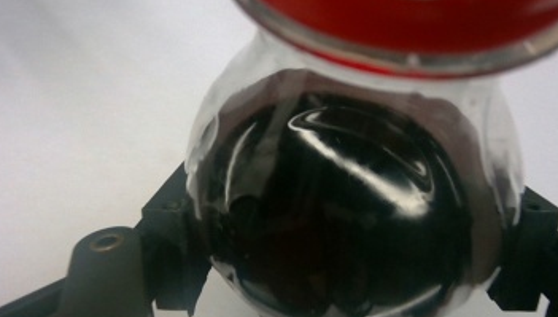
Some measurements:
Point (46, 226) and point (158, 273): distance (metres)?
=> Looks like 0.168 metres.
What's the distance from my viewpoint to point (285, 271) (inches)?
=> Looks like 2.7 inches.
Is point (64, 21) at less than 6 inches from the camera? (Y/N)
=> N
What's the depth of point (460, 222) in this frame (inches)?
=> It's 2.6 inches away.
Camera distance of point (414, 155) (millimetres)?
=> That's 66 millimetres.
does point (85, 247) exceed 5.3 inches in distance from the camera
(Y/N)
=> N
